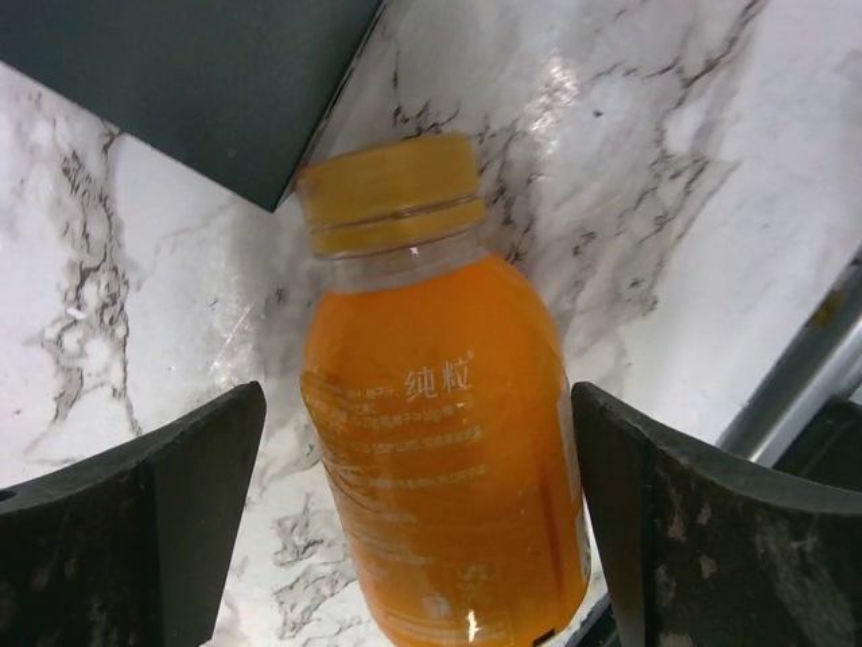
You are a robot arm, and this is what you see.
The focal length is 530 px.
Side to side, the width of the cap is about 2.0 centimetres.
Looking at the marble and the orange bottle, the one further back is the marble.
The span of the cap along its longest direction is 3.9 centimetres.
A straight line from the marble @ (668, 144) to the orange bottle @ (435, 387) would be 9.2 centimetres long.
